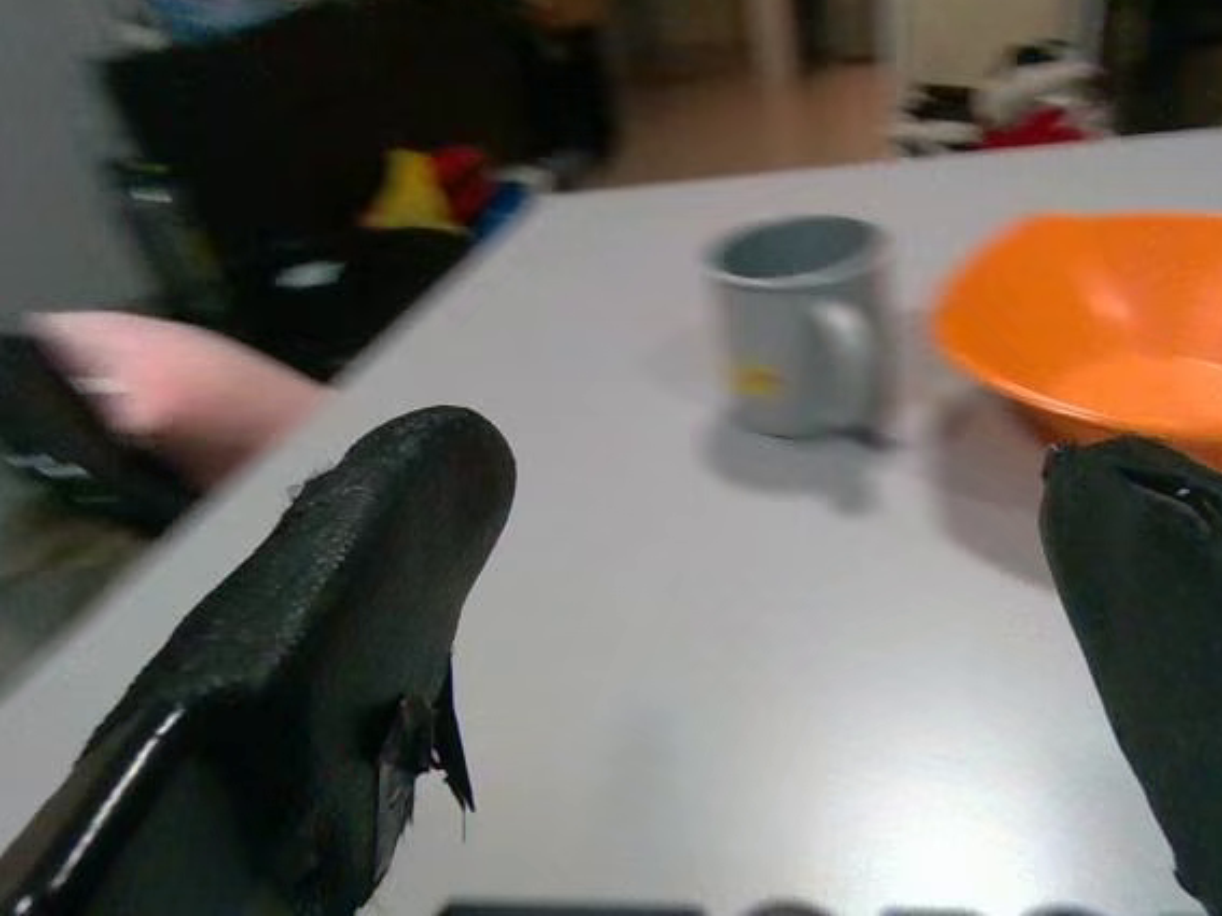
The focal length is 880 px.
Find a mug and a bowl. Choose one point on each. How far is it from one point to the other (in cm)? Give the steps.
Mug: pixel (802, 326), depth: about 36.0 cm
Bowl: pixel (1177, 326), depth: about 39.4 cm
Offset in the image plane: about 17.3 cm
Depth offset = 39.4 - 36.0 = 3.4 cm
Total distance = sqrt(offset in the image plane^2 + depth offset^2) = sqrt(17.3^2 + 3.4^2) = 17.6 cm
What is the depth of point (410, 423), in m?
0.085
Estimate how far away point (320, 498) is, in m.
0.073
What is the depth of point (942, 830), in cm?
23.0
